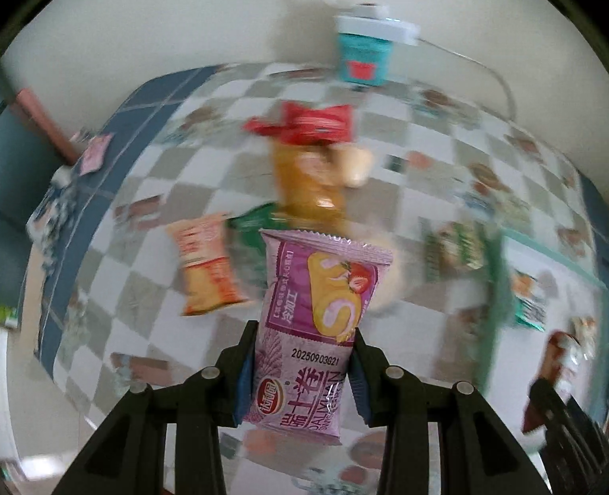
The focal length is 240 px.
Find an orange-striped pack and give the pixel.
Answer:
(205, 266)

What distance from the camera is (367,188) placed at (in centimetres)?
24.4

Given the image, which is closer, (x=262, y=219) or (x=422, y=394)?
(x=422, y=394)

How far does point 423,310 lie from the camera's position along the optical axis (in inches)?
7.57

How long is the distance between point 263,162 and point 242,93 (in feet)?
0.59

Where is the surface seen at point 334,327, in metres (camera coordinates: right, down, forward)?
(0.011, 0.030, 0.088)

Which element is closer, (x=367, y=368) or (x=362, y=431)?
(x=367, y=368)

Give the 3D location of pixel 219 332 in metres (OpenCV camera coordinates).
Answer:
(-0.076, 0.074, 0.198)

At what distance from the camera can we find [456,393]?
59 millimetres

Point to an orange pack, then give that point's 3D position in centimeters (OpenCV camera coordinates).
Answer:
(311, 186), at (0.6, -5.1, 19.8)

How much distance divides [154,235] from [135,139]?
0.778 feet

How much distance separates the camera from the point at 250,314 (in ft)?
0.67

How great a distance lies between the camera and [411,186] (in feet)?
0.79

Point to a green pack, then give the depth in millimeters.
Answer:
[252,230], 206 millimeters

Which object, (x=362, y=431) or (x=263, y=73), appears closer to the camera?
(x=362, y=431)

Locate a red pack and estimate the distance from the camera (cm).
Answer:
(303, 123), 23.8 cm

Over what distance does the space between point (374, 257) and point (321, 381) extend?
5.5 centimetres

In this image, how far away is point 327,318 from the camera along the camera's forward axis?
8.8 cm

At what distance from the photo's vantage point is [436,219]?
0.739 ft

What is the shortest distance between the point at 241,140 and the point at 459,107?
0.36m

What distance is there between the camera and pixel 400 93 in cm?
31.6

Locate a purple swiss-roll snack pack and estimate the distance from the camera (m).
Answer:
(319,309), 0.088 m
